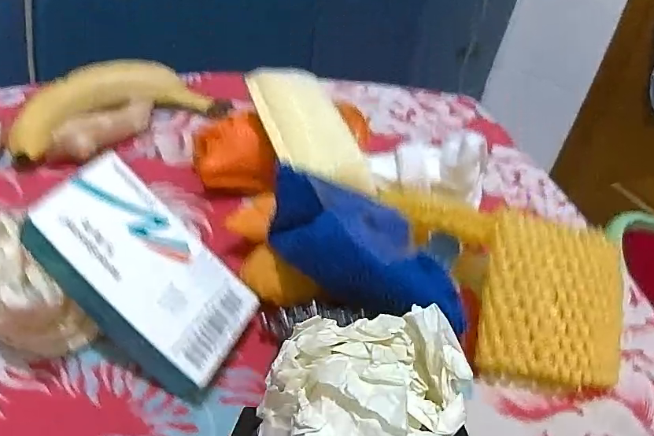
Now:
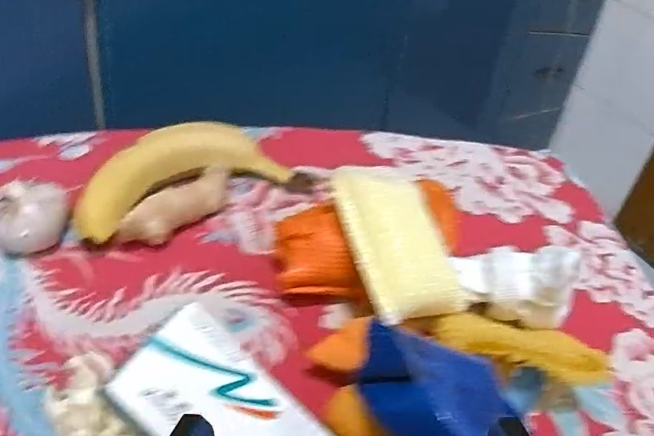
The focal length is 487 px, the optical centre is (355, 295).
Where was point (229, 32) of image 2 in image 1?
[156, 3]
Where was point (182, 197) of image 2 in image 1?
[110, 118]
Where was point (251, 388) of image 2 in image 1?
[165, 229]
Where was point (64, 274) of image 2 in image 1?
out of view
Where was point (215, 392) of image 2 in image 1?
[130, 228]
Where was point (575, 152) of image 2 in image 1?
hidden
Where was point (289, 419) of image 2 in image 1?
[202, 264]
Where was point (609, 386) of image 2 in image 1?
hidden
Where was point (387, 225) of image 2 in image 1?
[298, 115]
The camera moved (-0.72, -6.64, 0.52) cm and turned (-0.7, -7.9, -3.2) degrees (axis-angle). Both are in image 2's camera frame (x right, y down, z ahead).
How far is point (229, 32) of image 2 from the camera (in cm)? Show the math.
Same point in image 1: (156, 3)
Lens distortion: too large to triangulate
Depth by eye ≈ 50.6 cm
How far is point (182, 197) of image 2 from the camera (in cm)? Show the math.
Same point in image 1: (110, 118)
Lens distortion: too large to triangulate
Depth by eye ≈ 28.6 cm
